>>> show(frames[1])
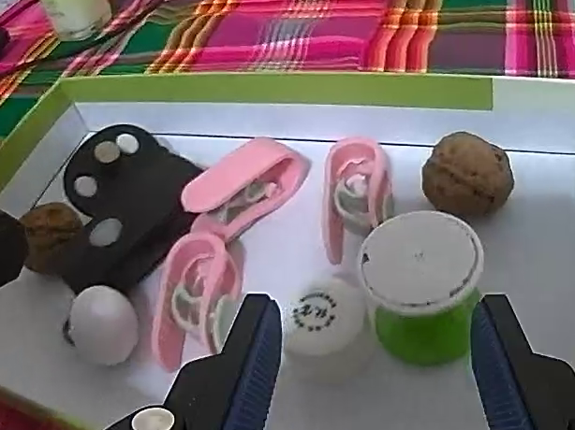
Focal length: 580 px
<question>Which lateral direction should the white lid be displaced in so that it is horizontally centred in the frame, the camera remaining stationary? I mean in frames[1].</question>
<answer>Left.</answer>
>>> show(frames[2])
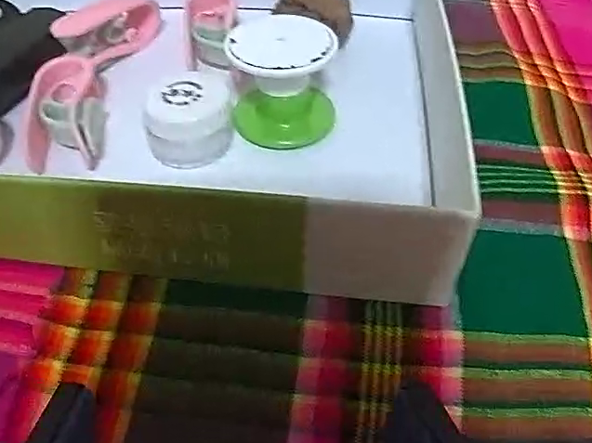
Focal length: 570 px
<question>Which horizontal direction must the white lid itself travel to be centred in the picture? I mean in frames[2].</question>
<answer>Right.</answer>
